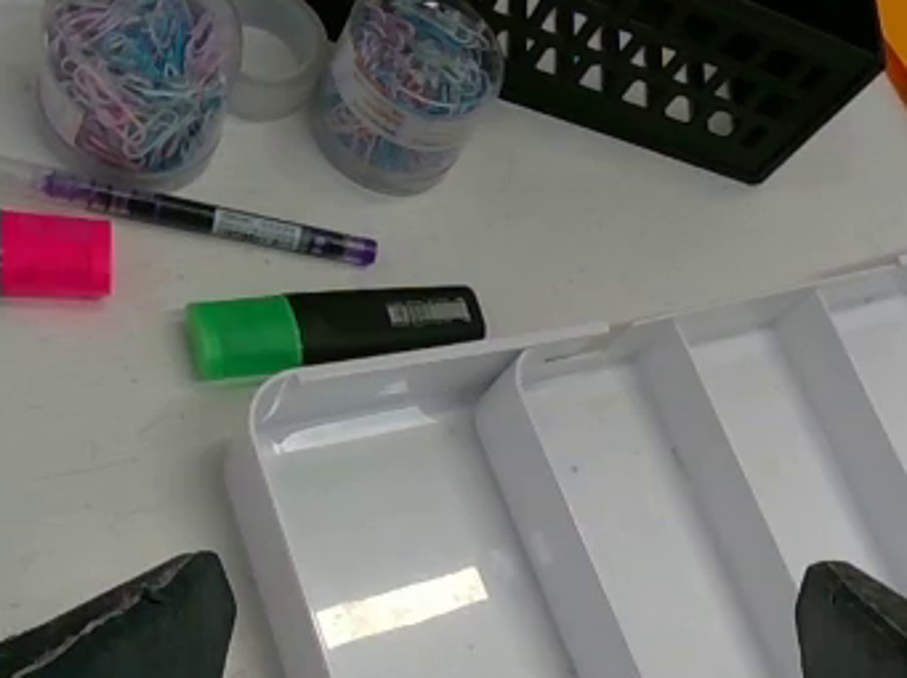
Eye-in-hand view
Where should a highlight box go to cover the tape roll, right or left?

left

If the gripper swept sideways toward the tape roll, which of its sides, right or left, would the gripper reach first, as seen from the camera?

right

